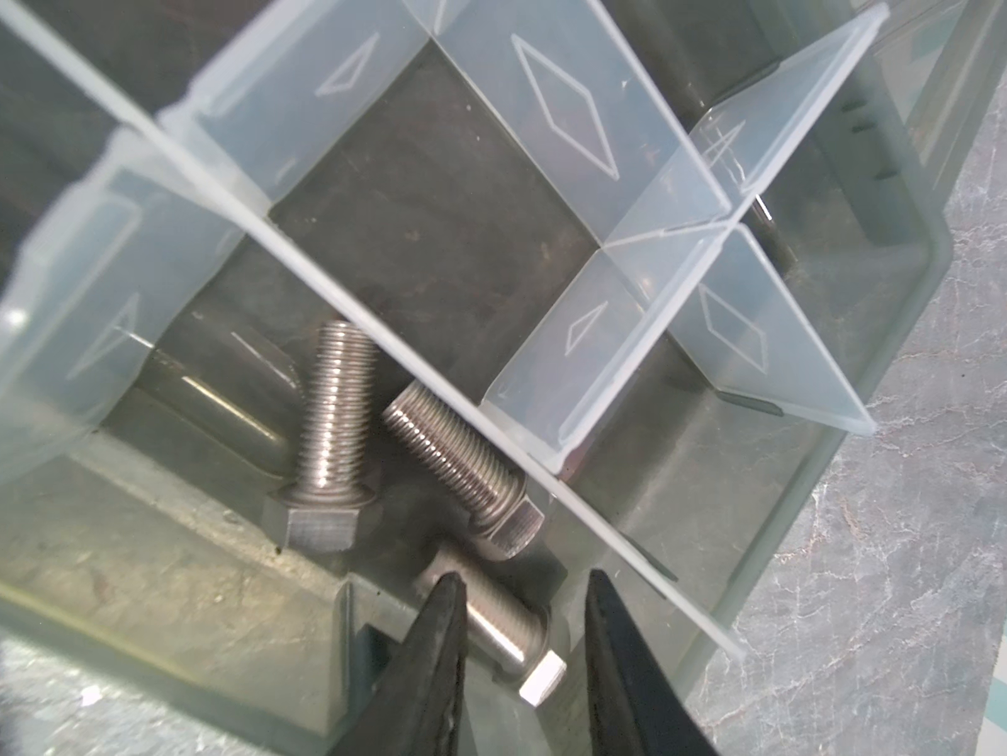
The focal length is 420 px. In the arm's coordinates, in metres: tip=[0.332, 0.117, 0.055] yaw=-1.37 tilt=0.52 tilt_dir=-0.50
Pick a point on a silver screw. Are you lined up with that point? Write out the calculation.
Silver screw: pixel (501, 629)
Where the gripper would land: (492, 553)
Gap right in the picture ≈ 0.002 m
Gap up in the picture ≈ -0.023 m
Picture right, in the arm's axes = (cos(yaw), sin(yaw)) = (cos(-1.37), sin(-1.37)) = (0.199, -0.980)
Picture up, in the arm's axes = (-sin(yaw), cos(yaw)) = (0.980, 0.199)
Move = gap right × picture right + gap up × picture up = 0.002 × (0.199, -0.980) + (-0.023) × (0.980, 0.199) = (-0.022, -0.007) m
Target = tip + move = (0.332, 0.117) + (-0.022, -0.007) = (0.310, 0.110) m
Distance to move = √((-0.022)² + (-0.007)²) = 0.023 m
Lined up (within 0.02 m)? 0.023 ≥ 0.02, so no
